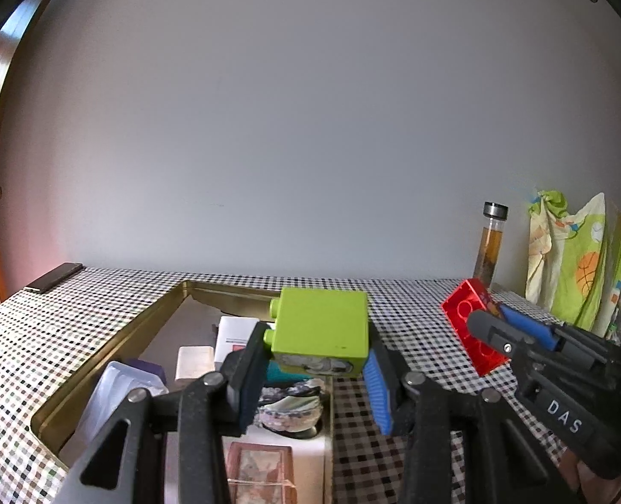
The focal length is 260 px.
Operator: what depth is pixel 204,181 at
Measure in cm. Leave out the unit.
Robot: 47.9
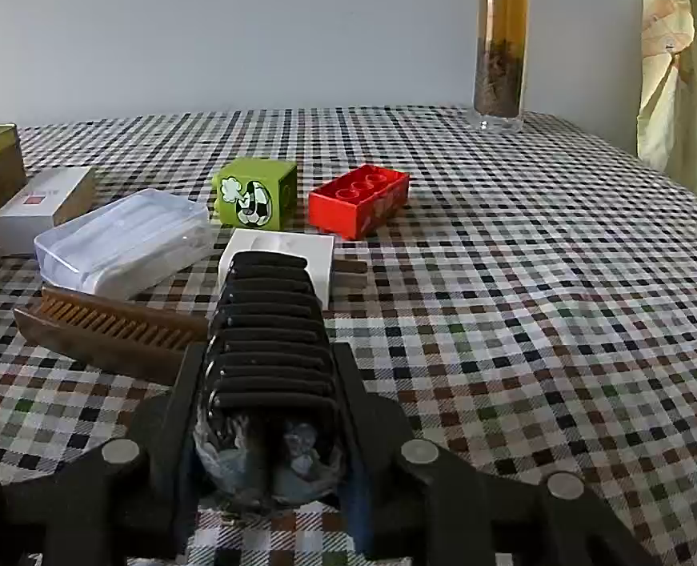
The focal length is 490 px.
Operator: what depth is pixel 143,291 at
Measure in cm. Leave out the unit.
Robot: 21.3
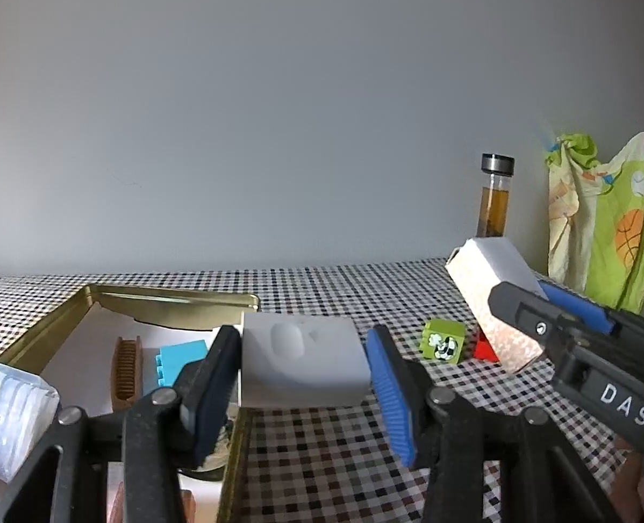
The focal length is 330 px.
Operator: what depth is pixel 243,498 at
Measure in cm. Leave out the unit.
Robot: 15.5
